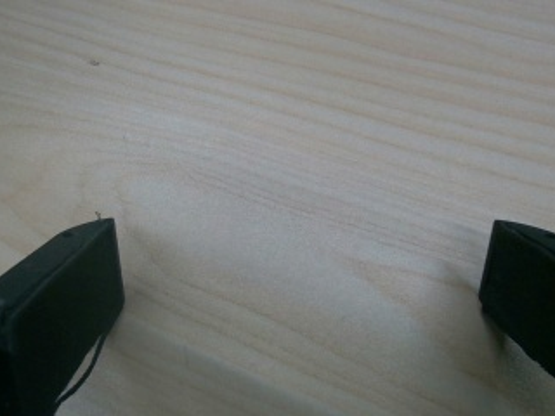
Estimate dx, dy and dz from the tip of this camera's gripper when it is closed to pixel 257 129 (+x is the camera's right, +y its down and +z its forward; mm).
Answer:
(-12, -32, 11)

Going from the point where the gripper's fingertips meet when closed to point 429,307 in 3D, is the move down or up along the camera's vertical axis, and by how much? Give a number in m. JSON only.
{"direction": "down", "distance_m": 0.019}

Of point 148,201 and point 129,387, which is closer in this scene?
point 129,387

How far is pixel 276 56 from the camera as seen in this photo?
13.9cm

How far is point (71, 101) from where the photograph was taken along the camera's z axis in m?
0.127

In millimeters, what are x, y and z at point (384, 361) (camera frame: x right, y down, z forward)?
(26, 37, 92)

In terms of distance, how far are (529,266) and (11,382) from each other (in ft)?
0.294

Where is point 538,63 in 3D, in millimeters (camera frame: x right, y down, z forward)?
(96, -53, 140)

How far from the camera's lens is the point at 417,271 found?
103 mm

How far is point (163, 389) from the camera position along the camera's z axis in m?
0.088

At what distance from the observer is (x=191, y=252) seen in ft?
0.339

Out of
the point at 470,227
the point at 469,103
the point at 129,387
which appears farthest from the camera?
the point at 469,103

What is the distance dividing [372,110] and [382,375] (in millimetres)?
82

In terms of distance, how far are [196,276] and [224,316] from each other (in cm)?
1.3

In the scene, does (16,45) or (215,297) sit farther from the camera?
(16,45)

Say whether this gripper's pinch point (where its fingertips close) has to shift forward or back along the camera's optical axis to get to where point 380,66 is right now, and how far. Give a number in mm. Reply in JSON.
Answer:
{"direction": "forward", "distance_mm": 25}

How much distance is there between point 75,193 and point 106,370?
0.052 metres

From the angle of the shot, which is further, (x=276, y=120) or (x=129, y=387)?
(x=276, y=120)

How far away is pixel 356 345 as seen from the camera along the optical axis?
0.093m

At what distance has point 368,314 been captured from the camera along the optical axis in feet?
0.318

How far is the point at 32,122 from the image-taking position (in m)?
0.123

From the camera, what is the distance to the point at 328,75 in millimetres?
135

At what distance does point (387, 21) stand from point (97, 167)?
12.1cm

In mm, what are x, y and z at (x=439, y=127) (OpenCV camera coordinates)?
(53, -27, 125)

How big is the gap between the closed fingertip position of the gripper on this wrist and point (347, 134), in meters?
0.036

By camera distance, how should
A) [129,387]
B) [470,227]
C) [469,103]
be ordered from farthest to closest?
1. [469,103]
2. [470,227]
3. [129,387]

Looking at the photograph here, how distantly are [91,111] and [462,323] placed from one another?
129mm
